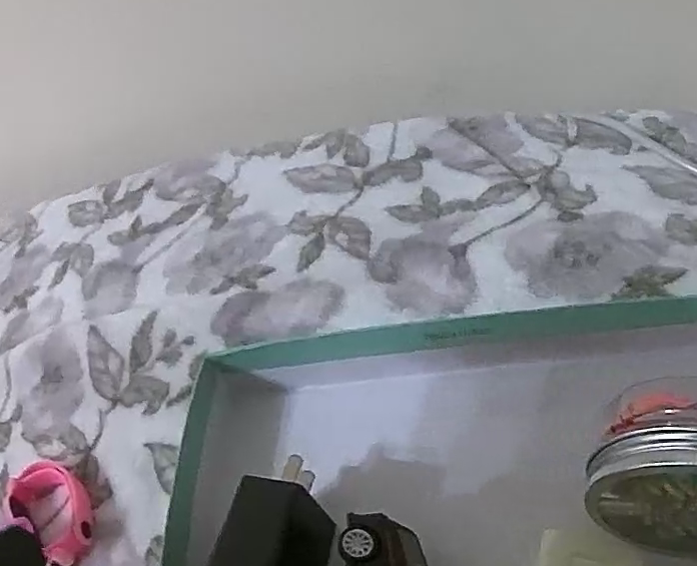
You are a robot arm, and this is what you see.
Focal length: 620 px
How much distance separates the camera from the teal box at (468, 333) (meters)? 0.243 m
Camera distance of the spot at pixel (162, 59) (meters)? 0.419 m
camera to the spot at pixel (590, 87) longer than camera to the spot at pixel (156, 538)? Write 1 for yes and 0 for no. 1
